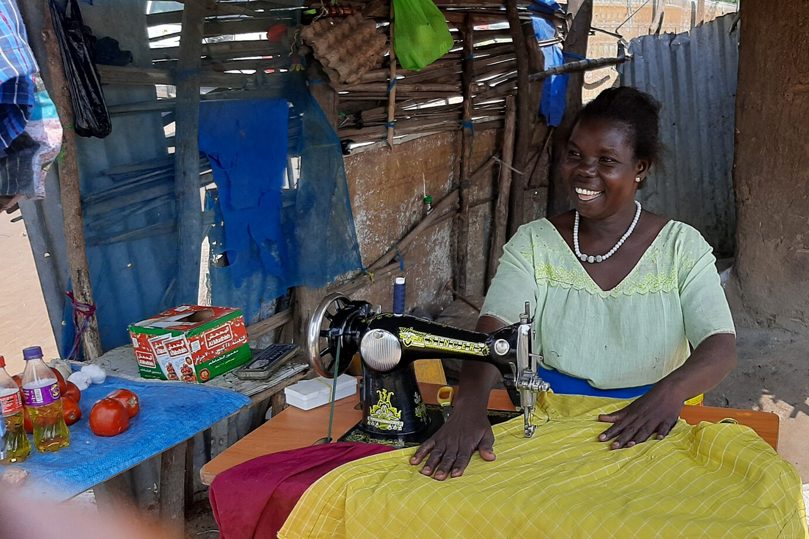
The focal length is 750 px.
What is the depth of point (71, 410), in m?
2.482
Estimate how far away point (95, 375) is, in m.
2.781
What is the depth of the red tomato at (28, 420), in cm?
237.1
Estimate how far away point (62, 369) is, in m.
2.805
